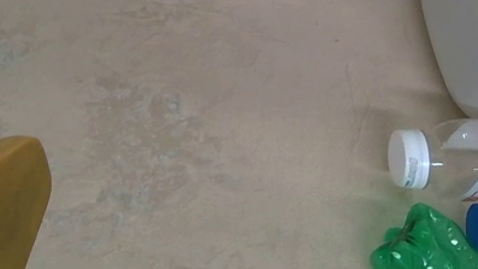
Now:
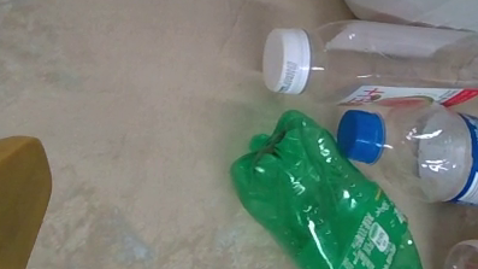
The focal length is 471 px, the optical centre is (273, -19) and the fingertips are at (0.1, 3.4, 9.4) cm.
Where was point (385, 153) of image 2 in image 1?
out of view
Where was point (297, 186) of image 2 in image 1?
out of view
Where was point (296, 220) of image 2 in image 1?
out of view
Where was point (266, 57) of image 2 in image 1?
[390, 156]
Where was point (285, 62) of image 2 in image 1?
[407, 158]
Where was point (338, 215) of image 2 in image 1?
out of view
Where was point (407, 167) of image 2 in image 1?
out of view
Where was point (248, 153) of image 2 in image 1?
[384, 244]
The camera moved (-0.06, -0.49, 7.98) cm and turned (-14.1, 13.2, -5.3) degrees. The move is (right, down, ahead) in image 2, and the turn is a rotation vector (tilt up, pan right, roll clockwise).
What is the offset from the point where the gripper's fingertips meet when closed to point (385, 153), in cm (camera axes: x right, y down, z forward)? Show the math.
In image 1: out of view, so can't triangulate
Depth ≈ 29.8 cm
Right of the camera ≈ 7.2 cm
Down from the camera ≈ 11.0 cm
Offset = (right, down, depth) - fingertips = (7.2, 11.0, 29.8) - (0.1, 3.4, 9.4) = (7.1, 7.6, 20.4) cm
Would closing now pinch that exact spot? no
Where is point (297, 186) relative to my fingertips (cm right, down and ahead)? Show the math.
In image 1: out of view, so can't triangulate
Depth ≈ 25.6 cm
Right of the camera = (x - centre x) × depth / focal length = (297 - 273) × 25.6 / 471 = 1.3 cm
Down from the camera = (y - centre y) × depth / focal length = (186 - (-19)) × 25.6 / 471 = 11.1 cm
Offset = (right, down, depth) - fingertips = (1.3, 11.1, 25.6) - (0.1, 3.4, 9.4) = (1.2, 7.7, 16.2) cm
Would closing now pinch that exact spot? no
